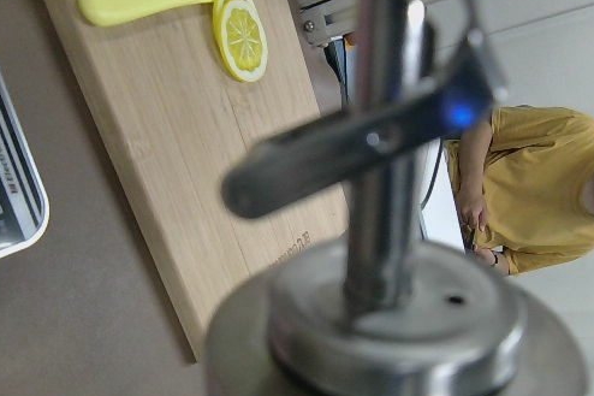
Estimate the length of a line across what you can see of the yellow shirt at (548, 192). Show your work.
Actual size: about 51.9 cm
Opposite edges: (540, 267), (559, 108)
Size in pixels = sqrt((559 - 540)^2 + (267 - 108)^2) = 160 px
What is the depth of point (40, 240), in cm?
28.2
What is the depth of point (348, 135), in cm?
10.9
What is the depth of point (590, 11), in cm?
198.9
